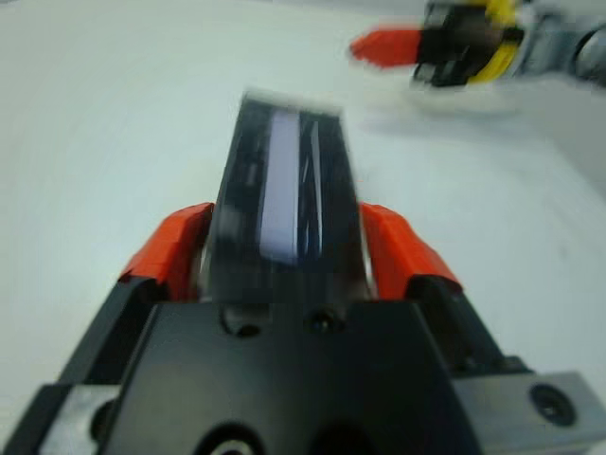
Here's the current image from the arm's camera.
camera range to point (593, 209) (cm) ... 19.5
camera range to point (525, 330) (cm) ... 12.7
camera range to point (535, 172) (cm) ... 22.3
